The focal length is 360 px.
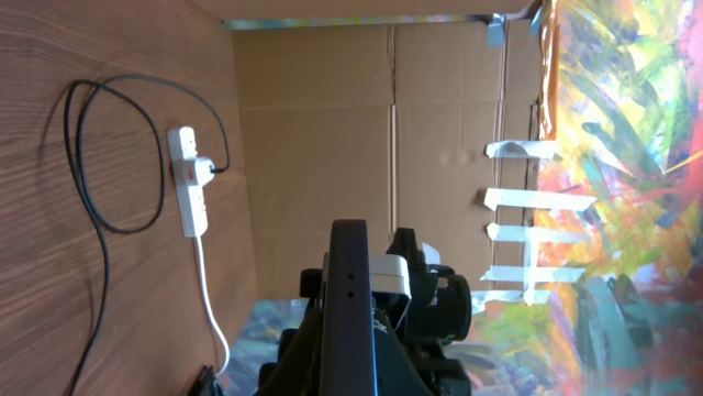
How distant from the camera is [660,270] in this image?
1112 millimetres

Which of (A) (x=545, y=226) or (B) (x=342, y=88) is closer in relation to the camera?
(B) (x=342, y=88)

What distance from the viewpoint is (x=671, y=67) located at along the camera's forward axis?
0.965m

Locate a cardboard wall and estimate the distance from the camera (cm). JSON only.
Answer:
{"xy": [319, 121], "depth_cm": 101.5}

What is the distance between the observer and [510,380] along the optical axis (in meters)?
1.214

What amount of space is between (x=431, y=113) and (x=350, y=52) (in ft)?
0.912

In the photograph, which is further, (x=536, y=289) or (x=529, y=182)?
(x=536, y=289)

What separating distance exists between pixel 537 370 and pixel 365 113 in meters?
1.032

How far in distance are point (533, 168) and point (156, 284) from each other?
98.5 centimetres

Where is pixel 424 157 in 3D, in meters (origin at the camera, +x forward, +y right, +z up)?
(1.032, 0.208, 0.118)

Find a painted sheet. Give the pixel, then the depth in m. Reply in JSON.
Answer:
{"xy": [626, 131], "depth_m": 1.004}

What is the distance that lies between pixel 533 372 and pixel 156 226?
125.1 centimetres

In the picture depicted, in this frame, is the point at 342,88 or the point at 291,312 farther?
the point at 291,312

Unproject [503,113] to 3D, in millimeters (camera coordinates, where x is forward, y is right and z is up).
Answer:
(997, 424, 237)

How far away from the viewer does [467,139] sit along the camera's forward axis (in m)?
1.016

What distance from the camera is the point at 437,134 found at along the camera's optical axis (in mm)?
1014

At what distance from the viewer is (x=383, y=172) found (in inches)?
41.14

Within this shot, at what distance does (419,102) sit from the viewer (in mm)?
995

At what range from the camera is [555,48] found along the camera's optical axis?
954 mm
